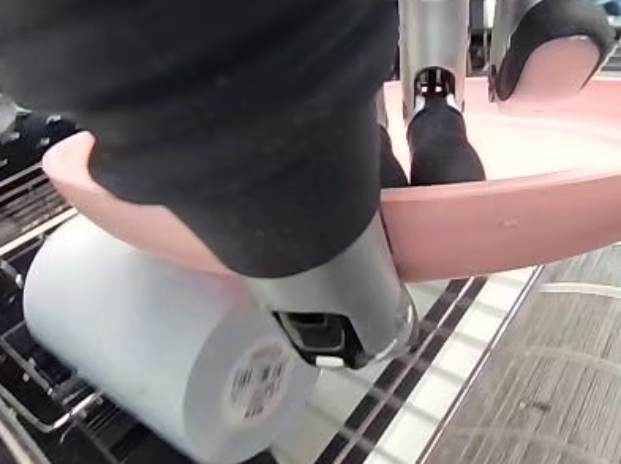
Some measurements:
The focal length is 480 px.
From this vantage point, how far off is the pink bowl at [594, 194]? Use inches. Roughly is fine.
3 inches.
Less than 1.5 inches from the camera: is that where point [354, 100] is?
no
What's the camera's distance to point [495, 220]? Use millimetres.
Roughly 86 millimetres.
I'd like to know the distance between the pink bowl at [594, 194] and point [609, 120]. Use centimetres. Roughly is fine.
It's about 11 centimetres.
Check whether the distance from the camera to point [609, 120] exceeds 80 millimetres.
yes
